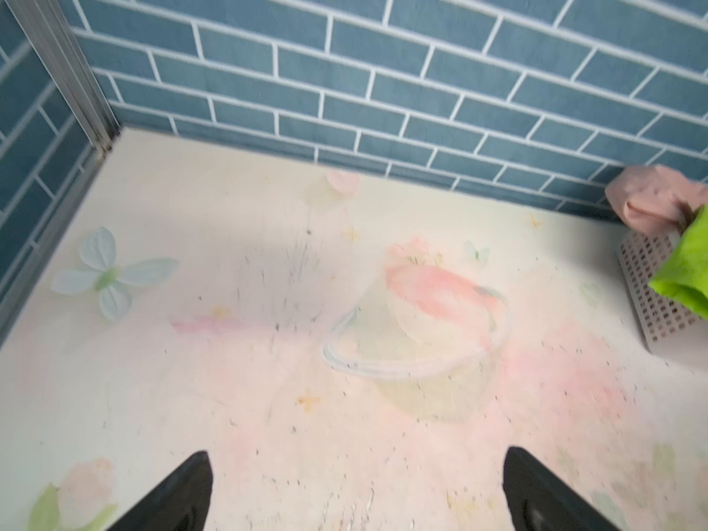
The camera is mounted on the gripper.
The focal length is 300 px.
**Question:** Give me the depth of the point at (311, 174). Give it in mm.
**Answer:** about 484 millimeters

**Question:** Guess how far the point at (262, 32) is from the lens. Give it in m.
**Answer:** about 0.359 meters

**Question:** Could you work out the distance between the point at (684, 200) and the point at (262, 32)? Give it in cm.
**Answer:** about 58.7 centimeters

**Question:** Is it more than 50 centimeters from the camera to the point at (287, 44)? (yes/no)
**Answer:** no

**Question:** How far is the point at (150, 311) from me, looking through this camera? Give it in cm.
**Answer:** about 32.6 centimeters

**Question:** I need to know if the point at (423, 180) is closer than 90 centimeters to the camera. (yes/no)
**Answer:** yes

